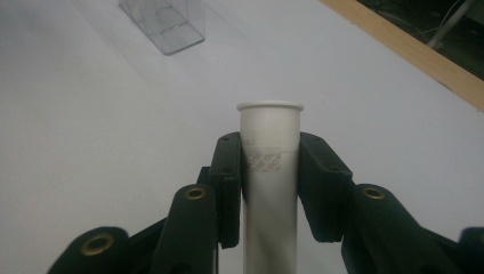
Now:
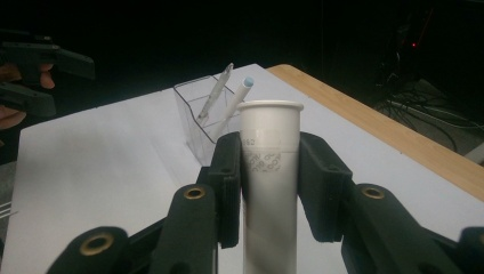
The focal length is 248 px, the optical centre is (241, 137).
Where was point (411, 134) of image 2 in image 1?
[364, 10]
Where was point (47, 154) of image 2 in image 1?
out of view
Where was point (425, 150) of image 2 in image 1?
[373, 25]
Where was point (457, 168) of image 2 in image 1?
[397, 41]
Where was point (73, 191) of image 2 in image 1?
out of view
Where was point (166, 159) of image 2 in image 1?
[95, 21]
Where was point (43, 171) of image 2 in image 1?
out of view
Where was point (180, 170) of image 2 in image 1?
[115, 33]
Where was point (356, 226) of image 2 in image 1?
on the gripper
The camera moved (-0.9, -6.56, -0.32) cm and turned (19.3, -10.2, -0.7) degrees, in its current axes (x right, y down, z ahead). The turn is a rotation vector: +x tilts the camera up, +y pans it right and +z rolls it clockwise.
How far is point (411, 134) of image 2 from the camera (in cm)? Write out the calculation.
Same point in image 1: (364, 10)
Lens distortion: small
With the camera's turn undone = (364, 10) rotated by (-19.3, 10.2, 0.7) degrees = (408, 97)
Parallax in y = 97 - 134 = -37 px
Pixels from centre = 97 - 137 = -40 px
Depth = (focal length * move down - pixels from centre * move ahead) / parallax = (248 * (-6.56) - (-40) * (-0.32)) / (-37) = (-1626.88 - 12.8) / (-37) = -1639.68 / (-37) = 44.3 cm
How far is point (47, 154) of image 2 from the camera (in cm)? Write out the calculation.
Same point in image 1: out of view, so can't triangulate
Depth by eye ~ 38.1 cm
